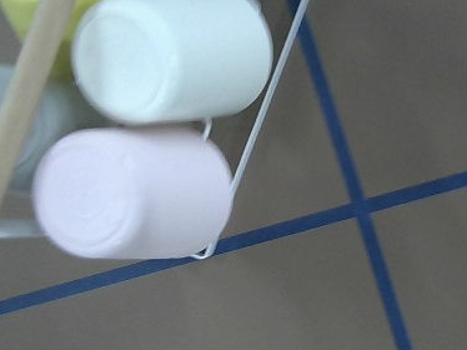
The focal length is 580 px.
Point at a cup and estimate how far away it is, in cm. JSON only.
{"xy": [120, 194], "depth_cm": 22.6}
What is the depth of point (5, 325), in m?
0.415
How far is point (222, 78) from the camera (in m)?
0.241
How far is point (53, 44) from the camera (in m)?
0.222
